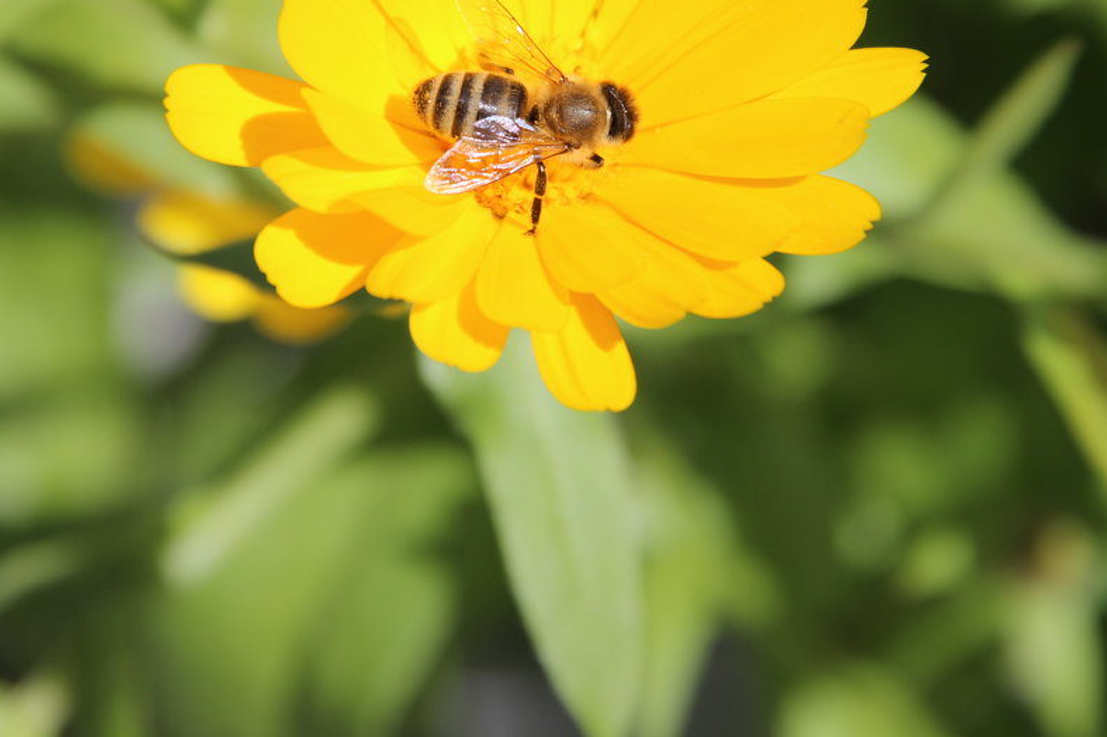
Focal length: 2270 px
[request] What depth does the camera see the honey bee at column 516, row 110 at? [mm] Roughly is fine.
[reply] Approximately 150mm.
